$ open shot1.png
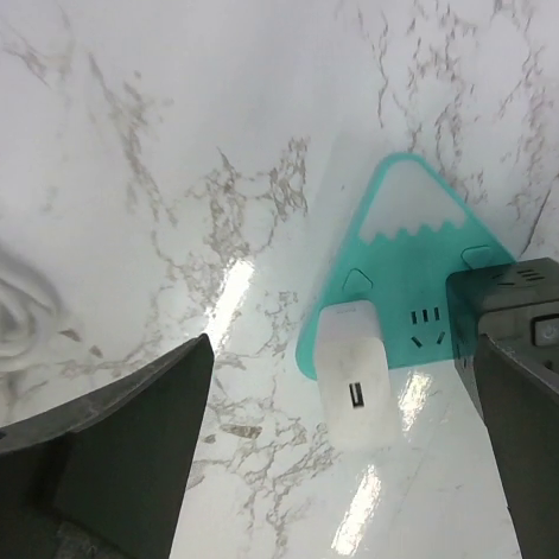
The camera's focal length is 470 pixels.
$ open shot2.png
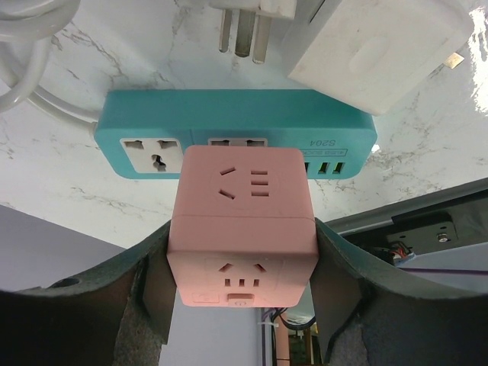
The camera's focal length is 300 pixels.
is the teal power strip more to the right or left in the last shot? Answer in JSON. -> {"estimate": "left"}
